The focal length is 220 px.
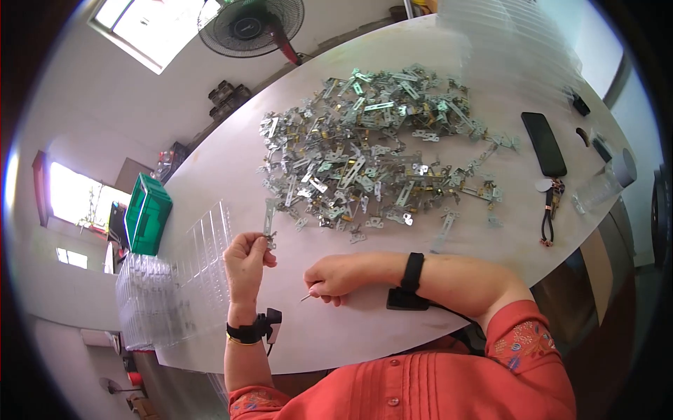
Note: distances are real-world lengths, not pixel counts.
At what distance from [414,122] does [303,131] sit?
262 mm

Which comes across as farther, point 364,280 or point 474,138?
point 474,138

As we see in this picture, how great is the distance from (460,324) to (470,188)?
0.254 meters

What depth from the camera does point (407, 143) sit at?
416mm

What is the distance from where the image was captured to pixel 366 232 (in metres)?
0.412

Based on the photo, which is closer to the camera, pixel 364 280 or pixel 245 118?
pixel 364 280

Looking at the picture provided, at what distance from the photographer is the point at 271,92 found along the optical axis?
657 mm

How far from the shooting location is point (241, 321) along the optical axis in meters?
0.300

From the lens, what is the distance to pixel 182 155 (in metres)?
2.397

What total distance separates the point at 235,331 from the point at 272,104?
2.168 feet

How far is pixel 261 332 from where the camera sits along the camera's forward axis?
1.104 feet

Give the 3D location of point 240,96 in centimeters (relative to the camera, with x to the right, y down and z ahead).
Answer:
(-118.1, -143.9, 207.0)

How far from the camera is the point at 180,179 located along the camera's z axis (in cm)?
76.2

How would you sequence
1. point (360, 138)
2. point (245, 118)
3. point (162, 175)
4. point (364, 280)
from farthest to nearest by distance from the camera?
point (162, 175)
point (245, 118)
point (360, 138)
point (364, 280)

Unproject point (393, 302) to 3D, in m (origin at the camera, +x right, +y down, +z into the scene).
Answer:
(0.087, 0.138, 0.326)

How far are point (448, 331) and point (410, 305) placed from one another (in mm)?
104

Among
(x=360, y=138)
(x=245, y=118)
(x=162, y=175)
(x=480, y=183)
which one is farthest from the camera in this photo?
(x=162, y=175)

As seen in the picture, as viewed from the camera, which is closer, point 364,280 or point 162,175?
point 364,280

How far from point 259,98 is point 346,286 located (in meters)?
0.725

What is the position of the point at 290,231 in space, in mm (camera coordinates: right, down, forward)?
(-111, 30, 477)

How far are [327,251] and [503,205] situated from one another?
354mm

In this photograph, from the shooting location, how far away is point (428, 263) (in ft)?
0.944

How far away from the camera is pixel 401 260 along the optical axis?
1.000 feet
